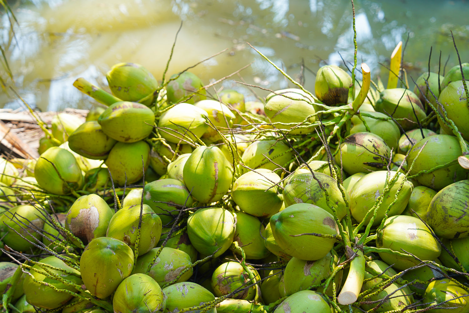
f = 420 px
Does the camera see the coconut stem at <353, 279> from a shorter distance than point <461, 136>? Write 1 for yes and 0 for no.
1
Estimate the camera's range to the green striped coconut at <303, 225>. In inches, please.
52.9 in
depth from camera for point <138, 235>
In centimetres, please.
139.7 cm
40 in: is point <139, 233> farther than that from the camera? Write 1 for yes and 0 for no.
1
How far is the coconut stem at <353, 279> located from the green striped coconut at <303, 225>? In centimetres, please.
21.8 cm
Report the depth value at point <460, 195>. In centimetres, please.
146.8 cm
